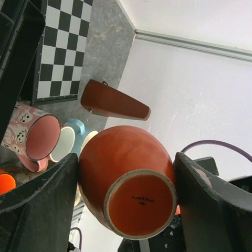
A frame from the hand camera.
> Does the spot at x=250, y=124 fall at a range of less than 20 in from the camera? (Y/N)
N
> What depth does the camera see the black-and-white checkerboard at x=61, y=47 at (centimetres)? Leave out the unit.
48.4
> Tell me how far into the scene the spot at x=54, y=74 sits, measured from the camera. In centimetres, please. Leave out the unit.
49.4
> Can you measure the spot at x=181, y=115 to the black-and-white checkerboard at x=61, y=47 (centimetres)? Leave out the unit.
51.9
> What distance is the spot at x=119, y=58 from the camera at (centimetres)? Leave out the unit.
82.7
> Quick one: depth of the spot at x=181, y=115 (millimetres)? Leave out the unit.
850
